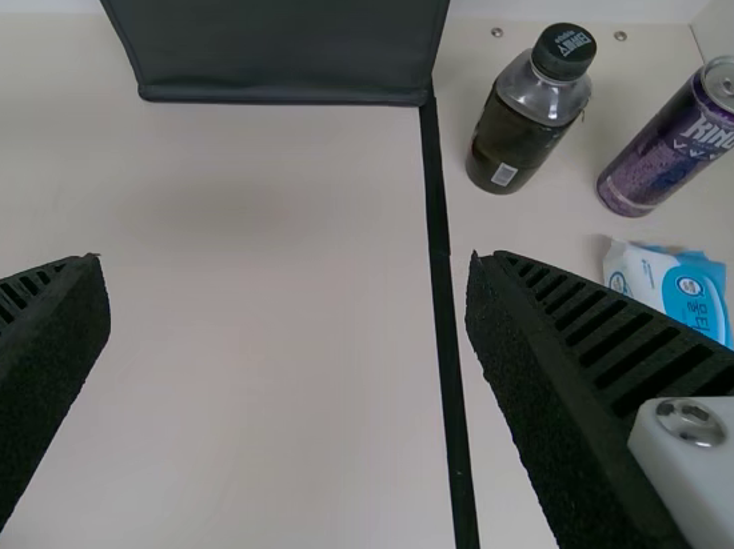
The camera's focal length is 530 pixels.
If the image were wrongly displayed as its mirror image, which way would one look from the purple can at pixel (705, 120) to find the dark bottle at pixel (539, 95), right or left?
right
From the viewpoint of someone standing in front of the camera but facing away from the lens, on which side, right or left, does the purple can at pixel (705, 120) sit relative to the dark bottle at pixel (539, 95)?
right
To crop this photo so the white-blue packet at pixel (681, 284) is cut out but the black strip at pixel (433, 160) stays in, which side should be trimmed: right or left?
right
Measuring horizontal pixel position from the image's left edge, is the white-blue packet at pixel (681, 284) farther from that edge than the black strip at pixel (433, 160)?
yes
